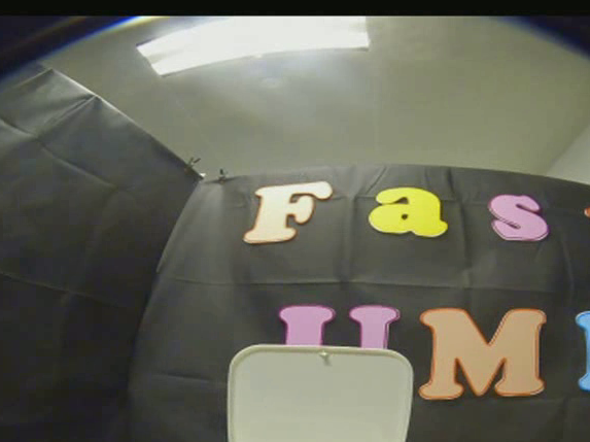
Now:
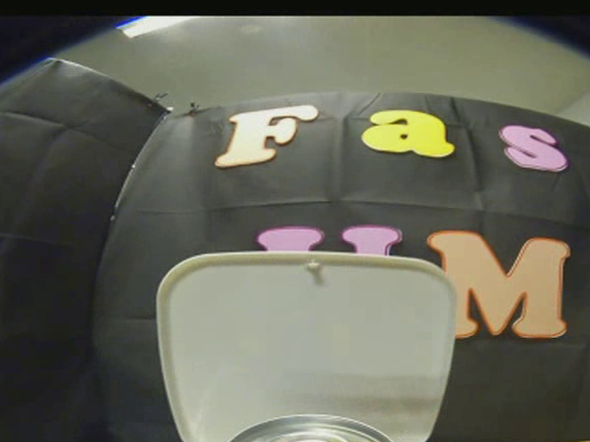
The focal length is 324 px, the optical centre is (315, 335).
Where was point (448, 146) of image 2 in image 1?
[442, 225]
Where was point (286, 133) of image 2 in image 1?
[305, 212]
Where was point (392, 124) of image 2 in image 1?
[395, 203]
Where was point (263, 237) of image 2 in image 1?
[284, 313]
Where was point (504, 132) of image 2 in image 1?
[492, 204]
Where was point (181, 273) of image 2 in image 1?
[240, 358]
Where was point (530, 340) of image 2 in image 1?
[511, 398]
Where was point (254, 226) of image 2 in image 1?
[277, 302]
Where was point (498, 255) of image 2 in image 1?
[481, 327]
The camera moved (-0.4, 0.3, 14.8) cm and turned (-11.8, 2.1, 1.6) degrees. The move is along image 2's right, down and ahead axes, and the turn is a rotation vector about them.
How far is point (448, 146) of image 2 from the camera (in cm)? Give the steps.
Same point in image 1: (442, 225)
Lens distortion: too large to triangulate
Depth ≈ 69.7 cm
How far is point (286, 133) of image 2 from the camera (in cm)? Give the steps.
Same point in image 1: (305, 212)
Lens distortion: too large to triangulate
Depth ≈ 77.0 cm
